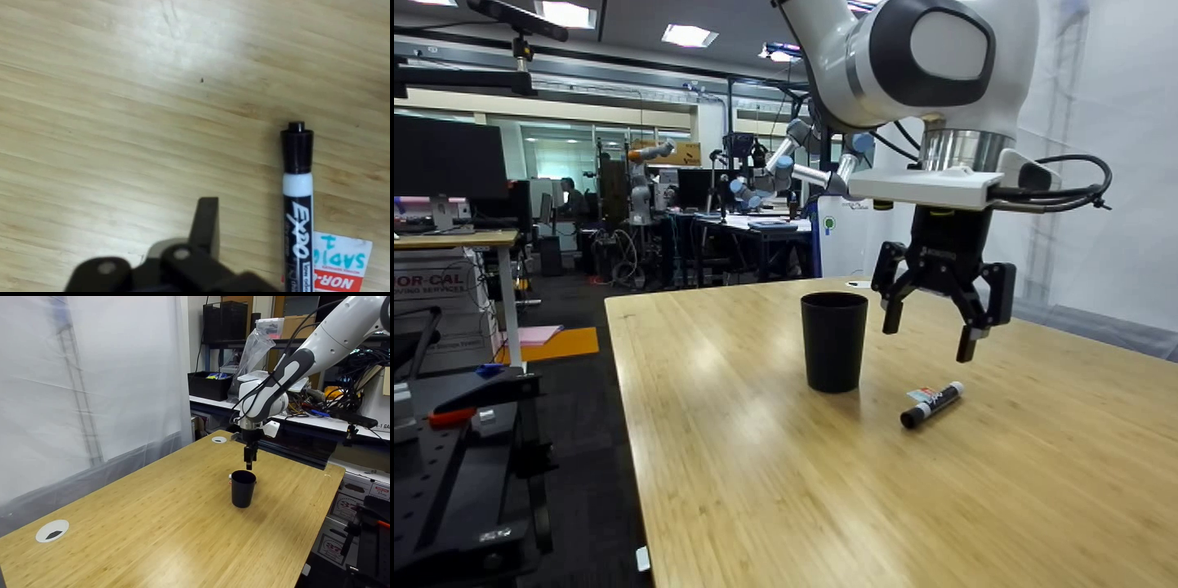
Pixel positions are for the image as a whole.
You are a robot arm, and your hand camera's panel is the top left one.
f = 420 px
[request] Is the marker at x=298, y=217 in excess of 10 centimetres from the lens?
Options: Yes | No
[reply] Yes
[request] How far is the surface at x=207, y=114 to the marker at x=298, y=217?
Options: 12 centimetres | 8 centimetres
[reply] 8 centimetres
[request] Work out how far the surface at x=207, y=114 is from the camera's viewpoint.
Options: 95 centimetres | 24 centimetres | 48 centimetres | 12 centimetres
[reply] 24 centimetres
